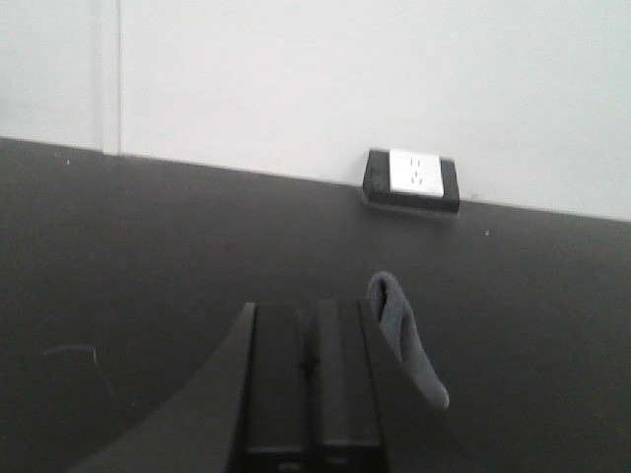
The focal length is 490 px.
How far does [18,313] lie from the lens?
1.303ft

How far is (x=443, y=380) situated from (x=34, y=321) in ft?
1.09

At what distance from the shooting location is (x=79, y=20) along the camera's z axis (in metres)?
0.75

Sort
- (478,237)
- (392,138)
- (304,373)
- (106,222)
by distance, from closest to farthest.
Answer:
1. (304,373)
2. (106,222)
3. (478,237)
4. (392,138)

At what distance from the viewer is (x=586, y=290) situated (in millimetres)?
593

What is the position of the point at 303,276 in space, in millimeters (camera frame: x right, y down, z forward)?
(-2, 65, 522)

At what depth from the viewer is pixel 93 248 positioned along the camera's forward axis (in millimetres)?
511

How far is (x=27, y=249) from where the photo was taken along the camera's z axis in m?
0.49

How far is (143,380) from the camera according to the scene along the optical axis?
1.143 ft

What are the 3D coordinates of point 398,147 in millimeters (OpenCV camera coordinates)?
(160, -116, 825)

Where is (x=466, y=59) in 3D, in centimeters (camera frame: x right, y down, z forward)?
(25.6, -24.7, 77.4)

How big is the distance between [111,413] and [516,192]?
29.57 inches

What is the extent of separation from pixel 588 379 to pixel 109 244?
0.48 meters

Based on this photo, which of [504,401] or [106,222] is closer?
[504,401]

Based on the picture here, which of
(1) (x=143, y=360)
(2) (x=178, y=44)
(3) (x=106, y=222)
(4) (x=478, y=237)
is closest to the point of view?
(1) (x=143, y=360)

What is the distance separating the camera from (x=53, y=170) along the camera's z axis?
69.9cm

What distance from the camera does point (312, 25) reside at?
2.472 feet

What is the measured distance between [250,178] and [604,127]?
592mm

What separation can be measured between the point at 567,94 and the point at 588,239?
0.24m

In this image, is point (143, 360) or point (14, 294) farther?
point (14, 294)

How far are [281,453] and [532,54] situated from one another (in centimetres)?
83.5

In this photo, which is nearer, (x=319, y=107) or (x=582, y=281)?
(x=582, y=281)

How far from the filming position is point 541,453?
34.2 centimetres
